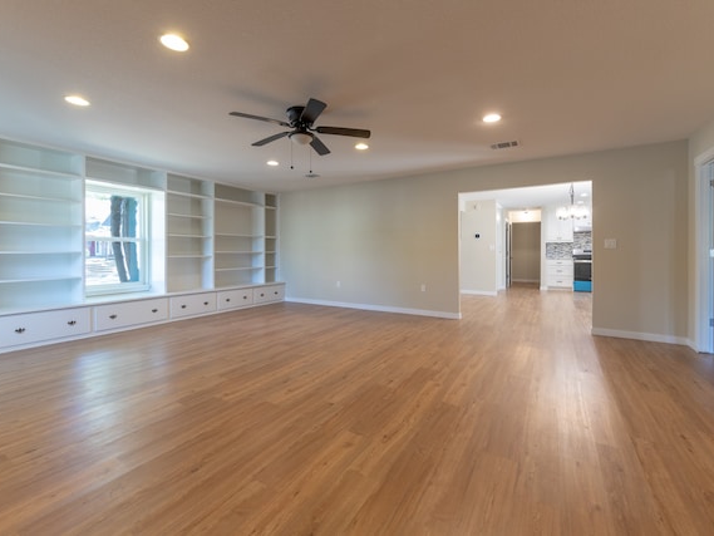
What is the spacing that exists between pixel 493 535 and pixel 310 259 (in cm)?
650

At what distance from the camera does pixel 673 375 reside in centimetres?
307

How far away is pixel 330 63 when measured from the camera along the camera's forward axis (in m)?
2.43

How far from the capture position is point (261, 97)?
2958 millimetres

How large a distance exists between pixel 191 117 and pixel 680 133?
5318 millimetres

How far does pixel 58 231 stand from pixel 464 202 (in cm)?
834

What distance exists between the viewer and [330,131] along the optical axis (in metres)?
2.98

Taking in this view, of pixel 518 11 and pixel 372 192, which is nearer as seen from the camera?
pixel 518 11

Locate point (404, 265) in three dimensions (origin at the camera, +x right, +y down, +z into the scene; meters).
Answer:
(0.88, -0.05, 6.30)

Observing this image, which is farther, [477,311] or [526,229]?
[526,229]

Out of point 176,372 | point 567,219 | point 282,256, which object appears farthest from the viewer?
point 567,219

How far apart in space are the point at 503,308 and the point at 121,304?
654 cm

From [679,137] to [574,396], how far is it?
3.52 metres

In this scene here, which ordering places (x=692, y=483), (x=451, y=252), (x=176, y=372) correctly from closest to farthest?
1. (x=692, y=483)
2. (x=176, y=372)
3. (x=451, y=252)

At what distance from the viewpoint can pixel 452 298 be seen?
5.79 meters

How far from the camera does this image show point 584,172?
4602 mm

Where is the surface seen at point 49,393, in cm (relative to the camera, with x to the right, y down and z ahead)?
(-247, 101, 282)

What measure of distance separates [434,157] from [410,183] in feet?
4.23

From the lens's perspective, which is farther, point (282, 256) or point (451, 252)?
point (282, 256)

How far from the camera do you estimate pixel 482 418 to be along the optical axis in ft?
7.64

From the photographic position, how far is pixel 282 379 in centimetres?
309

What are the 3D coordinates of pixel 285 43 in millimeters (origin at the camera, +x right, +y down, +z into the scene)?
(-454, -1435, 2205)

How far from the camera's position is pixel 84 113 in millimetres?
3353
